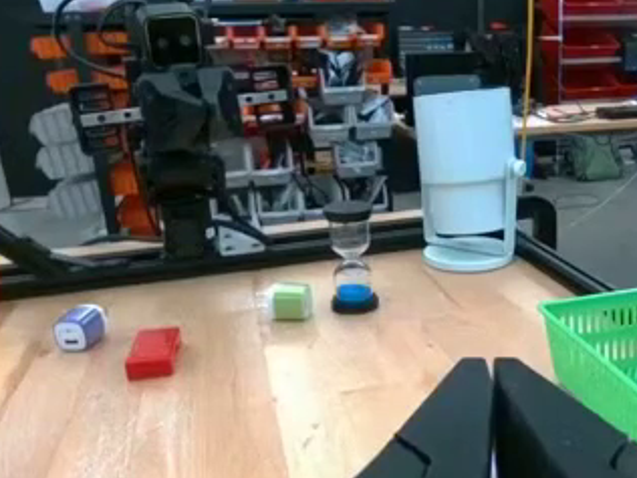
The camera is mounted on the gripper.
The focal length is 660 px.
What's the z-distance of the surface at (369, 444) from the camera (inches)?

16.3

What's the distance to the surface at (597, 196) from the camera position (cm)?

387.4

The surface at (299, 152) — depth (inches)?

95.2

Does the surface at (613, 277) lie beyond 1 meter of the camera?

yes

